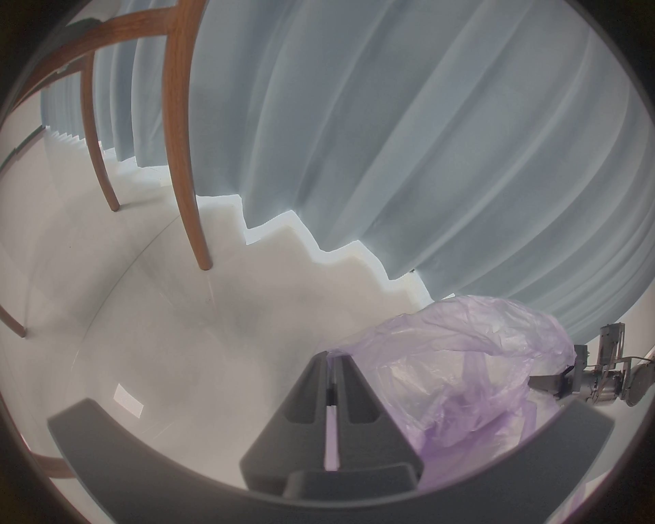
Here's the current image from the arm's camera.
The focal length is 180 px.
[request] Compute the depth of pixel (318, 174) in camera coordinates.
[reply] Looking through the camera, pixel (318, 174) is about 34.7cm away.
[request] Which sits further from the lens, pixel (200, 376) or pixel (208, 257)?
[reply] Of pixel (208, 257) and pixel (200, 376), the one with the larger depth is pixel (208, 257).
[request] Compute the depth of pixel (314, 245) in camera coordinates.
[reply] Pixel (314, 245) appears at a camera distance of 46.2cm.
